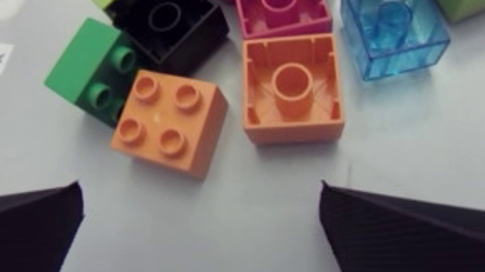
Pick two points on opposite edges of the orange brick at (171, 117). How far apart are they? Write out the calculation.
Physical size ≈ 3.0 cm
Edges: (156, 164), (185, 79)
Size in the image = √((185 - 156)² + (164 - 79)²) = 90 px
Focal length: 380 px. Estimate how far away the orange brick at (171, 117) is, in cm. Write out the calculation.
Depth = focal length · physical size / size in the image = 380 · 3.0 / 90 = 12.7 cm
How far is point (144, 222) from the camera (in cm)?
13.7
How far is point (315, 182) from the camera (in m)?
0.12
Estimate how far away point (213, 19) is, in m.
0.14
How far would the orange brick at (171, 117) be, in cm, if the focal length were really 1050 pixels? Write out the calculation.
Depth = focal length · physical size / size in the image = 1050 · 3.0 / 90 = 35.0 cm
